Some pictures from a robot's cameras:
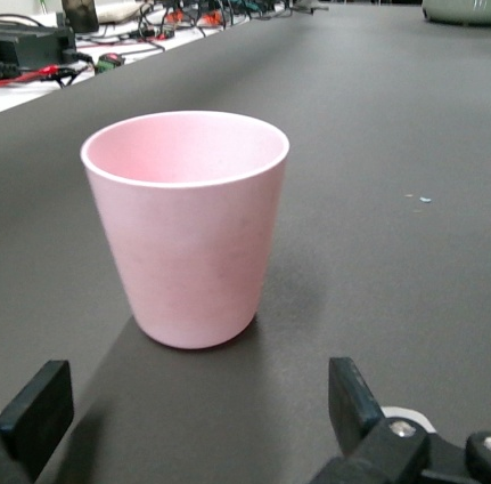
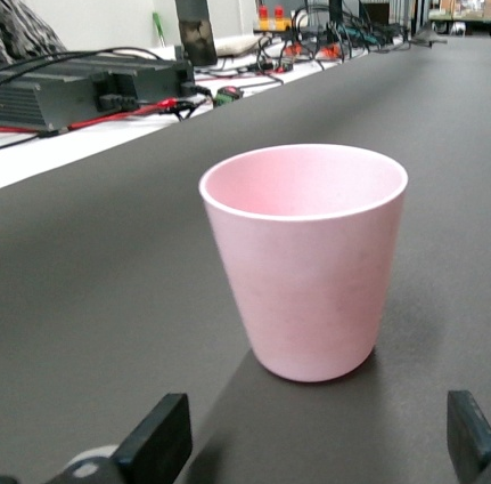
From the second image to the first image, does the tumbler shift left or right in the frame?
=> left
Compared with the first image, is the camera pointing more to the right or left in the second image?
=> left
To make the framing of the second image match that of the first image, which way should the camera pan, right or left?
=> right
